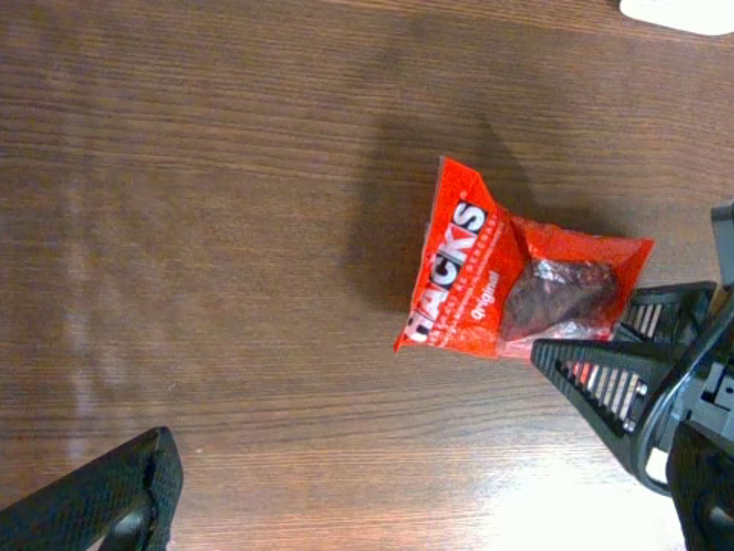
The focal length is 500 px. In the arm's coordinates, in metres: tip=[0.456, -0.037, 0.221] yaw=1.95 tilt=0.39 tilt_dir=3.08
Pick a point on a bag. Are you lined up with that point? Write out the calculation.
Bag: pixel (523, 282)
Spot straight below the gripper: (364, 293)
Gap right in the picture ≈ 0.095 m
Gap up in the picture ≈ 0.011 m
Picture right, in the arm's axes = (cos(yaw), sin(yaw)) = (cos(1.95), sin(1.95)) = (-0.370, 0.929)
Picture up, in the arm's axes = (-sin(yaw), cos(yaw)) = (-0.929, -0.370)
Move = gap right × picture right + gap up × picture up = 0.095 × (-0.370, 0.929) + 0.011 × (-0.929, -0.370) = (-0.045, 0.084) m
New position = tip + move = (0.456, -0.037) + (-0.045, 0.084) = (0.411, 0.047) m
Distance to move = √((-0.045)² + 0.084²) = 0.095 m
Lined up (within 0.02 m)? 0.095 ≥ 0.02, so no
